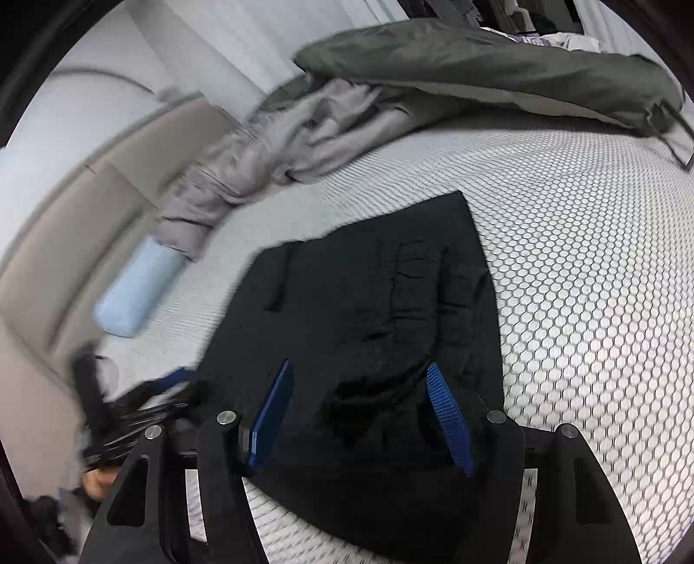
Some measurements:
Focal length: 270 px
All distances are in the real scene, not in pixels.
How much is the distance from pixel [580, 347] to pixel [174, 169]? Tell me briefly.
182.5 cm or so.
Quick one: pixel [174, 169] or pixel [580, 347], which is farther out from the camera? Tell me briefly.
Pixel [174, 169], by depth.
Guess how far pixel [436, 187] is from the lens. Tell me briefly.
35.9 cm from the camera.
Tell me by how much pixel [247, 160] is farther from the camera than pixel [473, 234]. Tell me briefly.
47.3 cm behind.
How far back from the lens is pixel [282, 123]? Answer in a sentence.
Its depth is about 65.4 cm.
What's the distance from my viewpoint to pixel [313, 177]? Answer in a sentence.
It's roughly 67.9 cm from the lens.
